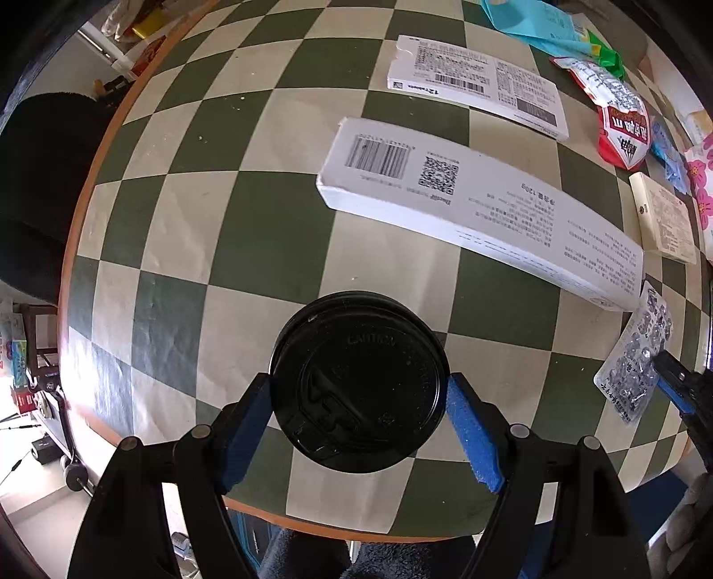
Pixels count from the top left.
Question: Measure the straight-line distance from the black-lidded cup at (359, 379) to the point at (231, 448).
A. 3 centimetres
B. 6 centimetres
Answer: B

Question: Measure the straight-line distance from the point at (460, 457) to the point at (142, 379).
A. 24 centimetres
B. 36 centimetres
C. 15 centimetres
D. 56 centimetres
Answer: A

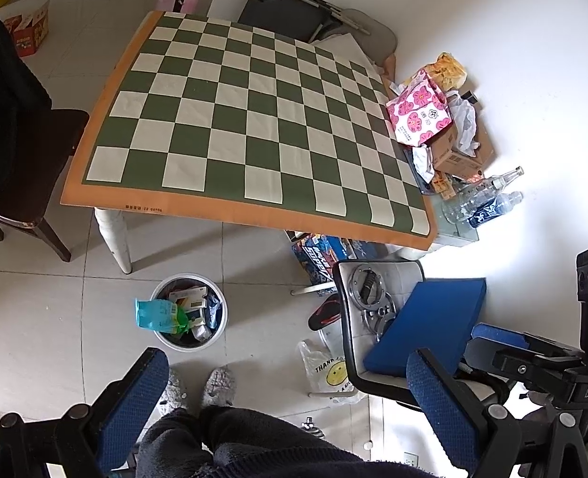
Question: Measure the straight-line distance from the point at (209, 99) to the checkered table at (246, 133).
A. 18 centimetres
B. 12 centimetres
C. 8 centimetres
D. 27 centimetres
Answer: B

Question: Measure the straight-line distance from the teal packet at (158, 315) to the chair at (356, 338).
A. 108 centimetres
B. 61 centimetres
Answer: B

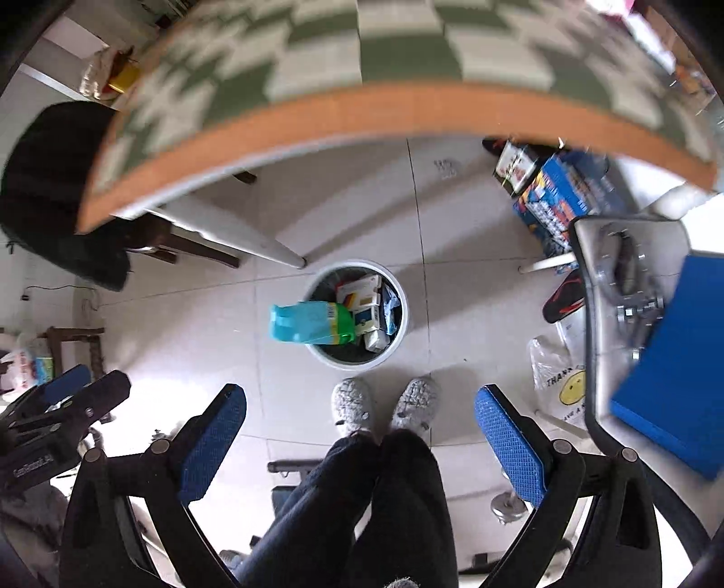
Question: Measure the straight-line distance from the blue wrapper at (390, 308) to the white round trash bin at (401, 335).
A. 6 centimetres
B. 10 centimetres
C. 15 centimetres
Answer: A

Question: Measure the straight-line distance from the plastic bag at (557, 385) to the point at (221, 330).
A. 118 centimetres
B. 31 centimetres
C. 60 centimetres
D. 231 centimetres
Answer: A

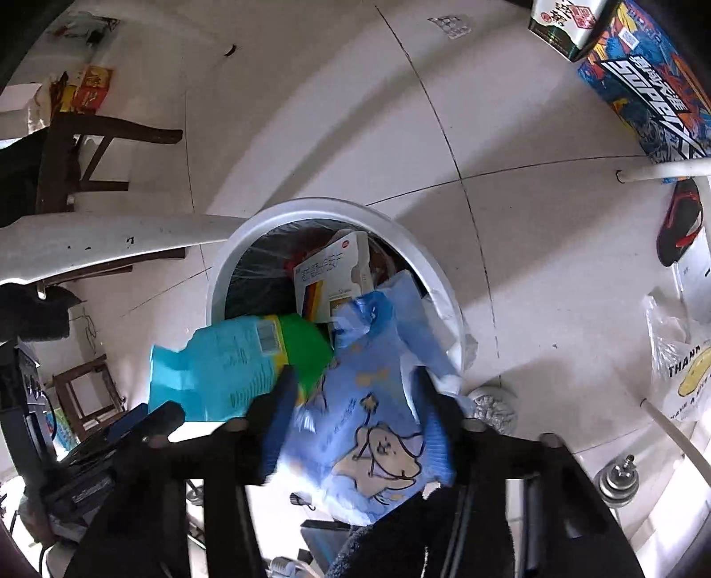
Question: Measure the straight-line distance from the point at (340, 211) to the point at (266, 159).
A. 42 centimetres
B. 71 centimetres
Answer: A

Question: Measure the straight-line distance from the point at (513, 259) to the point at (252, 81).
A. 26 centimetres
B. 68 centimetres
C. 42 centimetres
D. 108 centimetres
Answer: B

